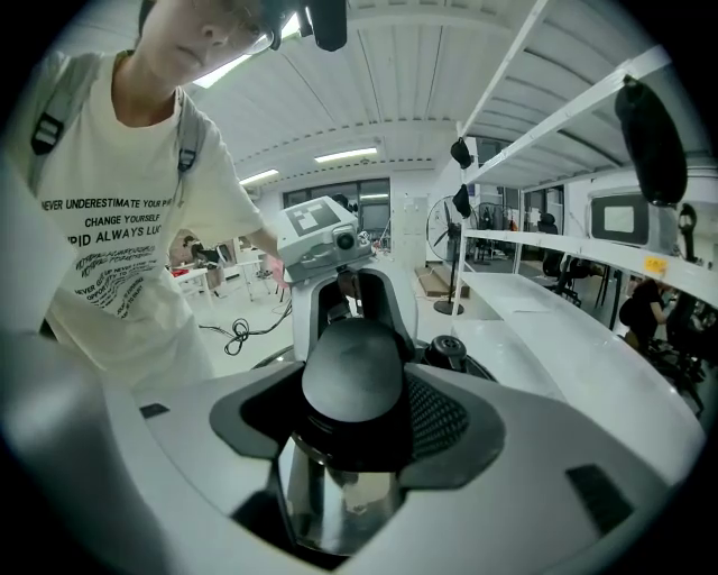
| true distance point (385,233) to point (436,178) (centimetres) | 206 |
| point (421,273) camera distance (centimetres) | 360 |
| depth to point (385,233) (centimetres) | 457 |
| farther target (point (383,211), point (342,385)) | point (383,211) |
